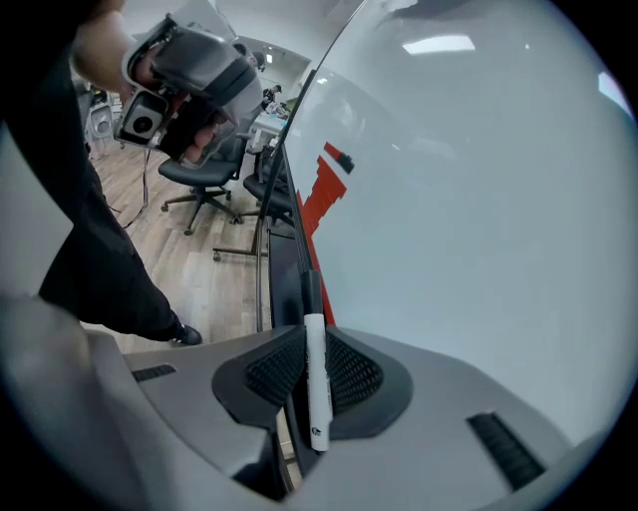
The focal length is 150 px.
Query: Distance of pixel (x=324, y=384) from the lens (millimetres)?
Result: 96 millimeters
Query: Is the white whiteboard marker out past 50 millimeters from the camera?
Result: yes
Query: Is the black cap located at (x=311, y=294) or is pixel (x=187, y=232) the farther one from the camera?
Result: pixel (x=187, y=232)
